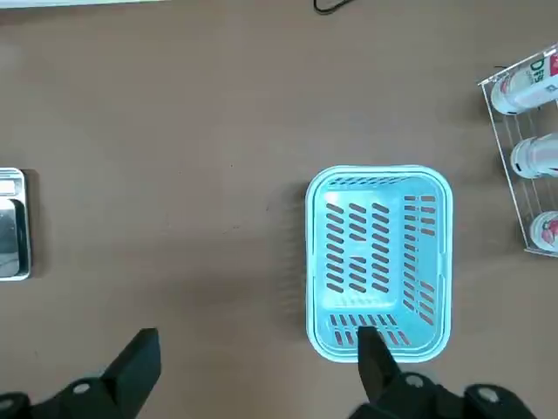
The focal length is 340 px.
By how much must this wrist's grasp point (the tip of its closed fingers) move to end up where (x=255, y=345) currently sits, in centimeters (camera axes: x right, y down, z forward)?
(-3.8, 19.5, 47.2)

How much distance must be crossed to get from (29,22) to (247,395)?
0.80m

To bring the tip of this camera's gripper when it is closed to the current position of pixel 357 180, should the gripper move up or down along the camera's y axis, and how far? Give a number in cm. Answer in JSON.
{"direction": "up", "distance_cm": 10.2}

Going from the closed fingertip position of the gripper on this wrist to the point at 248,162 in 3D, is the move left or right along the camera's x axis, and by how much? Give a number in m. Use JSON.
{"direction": "left", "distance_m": 0.048}

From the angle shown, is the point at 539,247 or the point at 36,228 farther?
the point at 36,228

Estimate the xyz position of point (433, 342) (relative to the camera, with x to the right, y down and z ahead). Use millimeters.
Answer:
(218, 187, 475)

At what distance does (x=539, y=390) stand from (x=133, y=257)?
2.585 feet

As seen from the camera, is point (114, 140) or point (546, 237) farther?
point (114, 140)

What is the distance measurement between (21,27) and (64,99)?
149mm

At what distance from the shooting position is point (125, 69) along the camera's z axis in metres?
0.61

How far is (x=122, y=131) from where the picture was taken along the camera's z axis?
0.62 metres

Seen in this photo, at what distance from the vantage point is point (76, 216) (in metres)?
0.63

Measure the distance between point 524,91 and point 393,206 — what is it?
10.07 inches

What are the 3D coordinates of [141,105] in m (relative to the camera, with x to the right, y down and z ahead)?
(-0.254, -0.194, 0.616)

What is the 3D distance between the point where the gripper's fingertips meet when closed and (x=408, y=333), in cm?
44.6

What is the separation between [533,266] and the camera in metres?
0.61

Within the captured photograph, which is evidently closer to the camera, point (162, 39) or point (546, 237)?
point (546, 237)

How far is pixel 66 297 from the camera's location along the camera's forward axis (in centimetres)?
63.1

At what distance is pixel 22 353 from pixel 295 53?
0.76 m

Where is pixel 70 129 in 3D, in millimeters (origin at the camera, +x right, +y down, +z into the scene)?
(-389, -151, 620)

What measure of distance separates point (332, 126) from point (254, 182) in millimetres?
174

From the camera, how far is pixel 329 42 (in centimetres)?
60.4

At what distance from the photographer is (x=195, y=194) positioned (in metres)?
0.62

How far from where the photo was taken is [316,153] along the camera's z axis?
2.008 ft

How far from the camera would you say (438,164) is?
1.993ft
